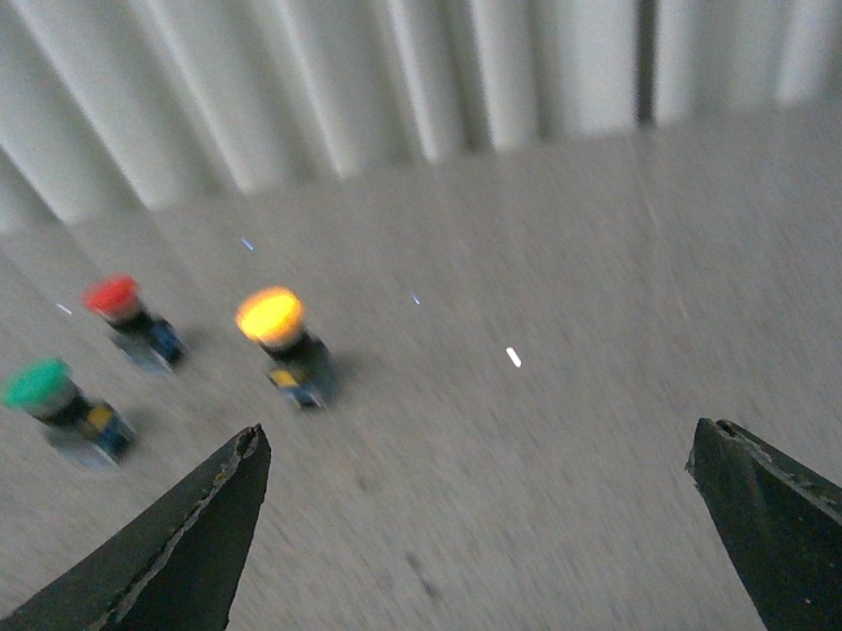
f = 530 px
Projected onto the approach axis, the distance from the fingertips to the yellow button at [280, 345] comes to 19.3cm.
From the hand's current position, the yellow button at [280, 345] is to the left.
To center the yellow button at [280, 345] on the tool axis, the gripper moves 9.4cm left and 10.2cm down.
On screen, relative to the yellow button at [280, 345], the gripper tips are lower.
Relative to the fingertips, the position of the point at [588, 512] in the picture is lower.
